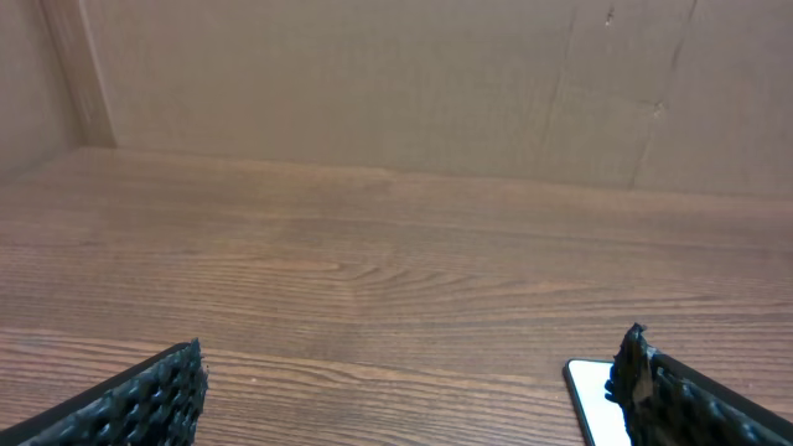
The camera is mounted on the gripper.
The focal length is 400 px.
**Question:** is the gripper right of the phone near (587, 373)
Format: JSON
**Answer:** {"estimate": false}

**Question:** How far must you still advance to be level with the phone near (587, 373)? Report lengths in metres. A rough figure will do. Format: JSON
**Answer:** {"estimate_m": 0.15}

